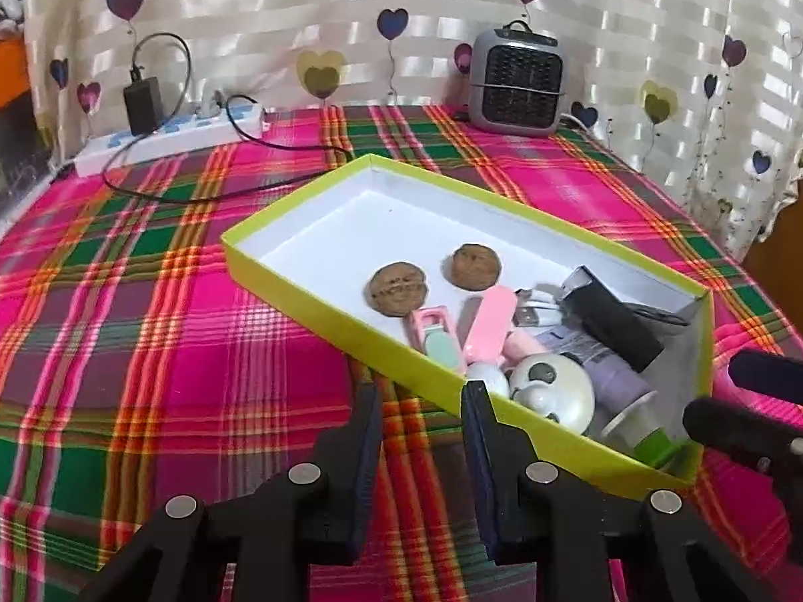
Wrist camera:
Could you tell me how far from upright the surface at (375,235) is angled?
89°

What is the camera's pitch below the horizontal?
44°

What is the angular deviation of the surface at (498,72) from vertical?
5°

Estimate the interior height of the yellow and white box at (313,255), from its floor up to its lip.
3.1 cm

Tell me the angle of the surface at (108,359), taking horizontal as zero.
0°

